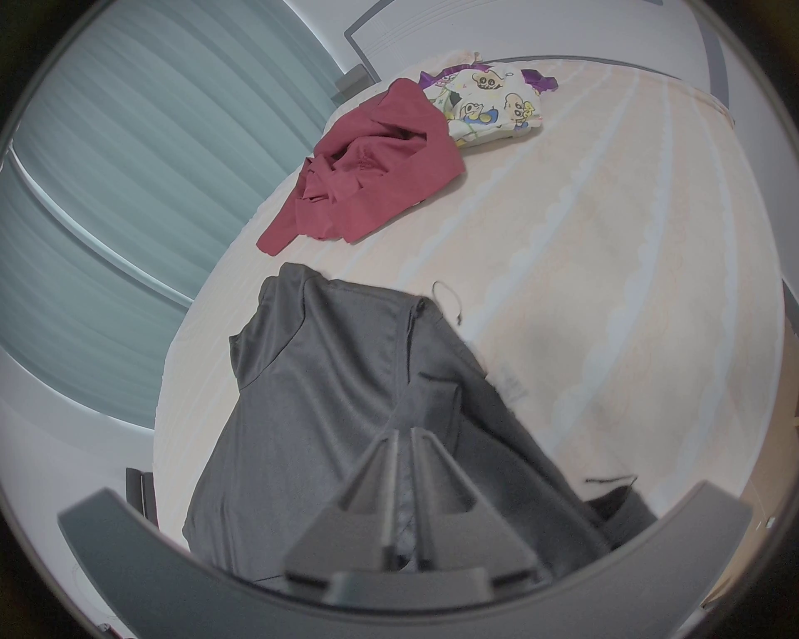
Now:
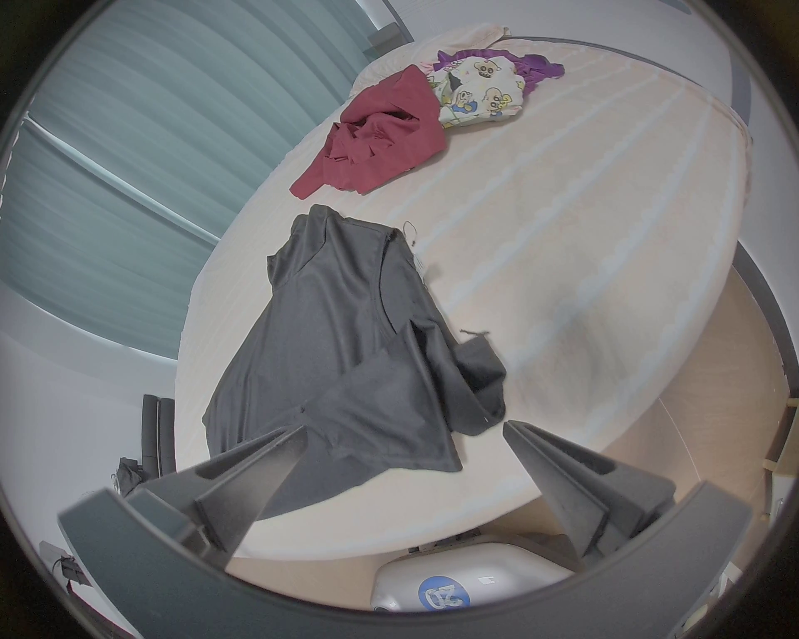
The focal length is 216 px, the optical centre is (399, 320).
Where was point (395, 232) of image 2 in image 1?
[422, 303]
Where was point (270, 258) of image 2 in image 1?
[233, 339]
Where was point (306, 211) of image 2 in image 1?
[276, 272]
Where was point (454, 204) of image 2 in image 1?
[510, 248]
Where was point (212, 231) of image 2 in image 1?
[187, 293]
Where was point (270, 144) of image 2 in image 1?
[243, 198]
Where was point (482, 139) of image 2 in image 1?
[507, 157]
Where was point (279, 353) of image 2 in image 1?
[258, 489]
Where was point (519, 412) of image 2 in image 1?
out of view
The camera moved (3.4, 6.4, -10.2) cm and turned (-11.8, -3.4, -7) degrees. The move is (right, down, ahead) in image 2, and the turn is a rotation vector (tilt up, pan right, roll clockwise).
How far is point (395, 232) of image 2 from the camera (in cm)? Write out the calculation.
Match in image 1: (422, 303)
Lens distortion: small
Corrected for the turn = (422, 303) rotated by (11.8, 3.4, 7) degrees = (441, 261)
Disparity in x = 441 - 395 = 46 px
Pixels from centre = 441 - 399 = 42 px
Depth = (focal length · move right - pixels from centre · move ahead) / disparity = (216 · 3.4 - 42 · (-10.2)) / 46 = (734.4 - (-428.4)) / 46 = 1162.8 / 46 = 25.3 cm
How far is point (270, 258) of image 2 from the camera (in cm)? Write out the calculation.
Match in image 1: (233, 339)
Lens distortion: too large to triangulate
Depth by eye ≈ 37.3 cm
